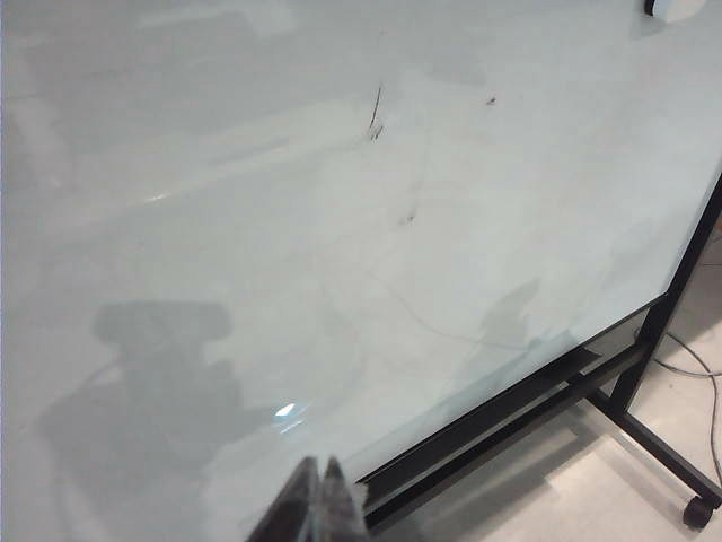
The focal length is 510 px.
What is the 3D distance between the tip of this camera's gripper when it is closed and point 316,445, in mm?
448

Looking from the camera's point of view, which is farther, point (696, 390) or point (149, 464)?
point (696, 390)

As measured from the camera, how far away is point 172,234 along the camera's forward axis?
322 millimetres

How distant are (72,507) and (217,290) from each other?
0.667ft

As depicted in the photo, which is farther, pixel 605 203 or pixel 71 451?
pixel 605 203

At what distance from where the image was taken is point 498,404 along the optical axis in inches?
27.39

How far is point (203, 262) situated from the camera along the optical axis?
13.56 inches

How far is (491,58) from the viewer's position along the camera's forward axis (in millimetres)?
397

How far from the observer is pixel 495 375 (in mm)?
671

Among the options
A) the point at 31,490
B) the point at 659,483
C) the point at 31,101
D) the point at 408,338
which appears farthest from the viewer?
the point at 659,483

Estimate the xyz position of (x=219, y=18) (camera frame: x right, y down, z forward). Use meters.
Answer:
(-0.081, -0.136, 0.276)

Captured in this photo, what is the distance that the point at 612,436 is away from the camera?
1.149 metres

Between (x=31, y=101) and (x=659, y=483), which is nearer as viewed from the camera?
(x=31, y=101)

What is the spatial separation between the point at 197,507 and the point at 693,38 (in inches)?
26.60

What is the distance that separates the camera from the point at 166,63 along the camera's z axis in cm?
27.3

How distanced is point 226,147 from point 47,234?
0.109 metres

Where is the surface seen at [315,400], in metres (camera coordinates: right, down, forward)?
(-0.052, 0.121, 0.484)

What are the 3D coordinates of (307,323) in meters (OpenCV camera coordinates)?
(-0.053, 0.043, 0.426)

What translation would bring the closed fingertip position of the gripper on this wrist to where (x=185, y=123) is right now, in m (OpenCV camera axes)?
(-0.096, -0.123, 0.199)

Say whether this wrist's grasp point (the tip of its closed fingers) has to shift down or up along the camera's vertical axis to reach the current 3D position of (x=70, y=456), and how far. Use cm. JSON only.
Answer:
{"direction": "down", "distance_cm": 9.2}

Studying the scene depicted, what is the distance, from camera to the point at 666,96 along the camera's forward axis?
1.851 feet

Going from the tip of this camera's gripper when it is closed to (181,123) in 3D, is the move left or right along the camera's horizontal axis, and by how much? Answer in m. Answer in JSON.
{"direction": "left", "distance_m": 0.098}

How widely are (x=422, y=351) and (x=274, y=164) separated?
0.938ft

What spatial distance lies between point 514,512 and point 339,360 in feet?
2.422

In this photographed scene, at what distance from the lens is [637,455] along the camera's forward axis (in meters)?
1.117

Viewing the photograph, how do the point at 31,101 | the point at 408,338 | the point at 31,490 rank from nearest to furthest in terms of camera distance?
the point at 31,101
the point at 31,490
the point at 408,338

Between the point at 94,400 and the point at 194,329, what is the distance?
8.0 cm
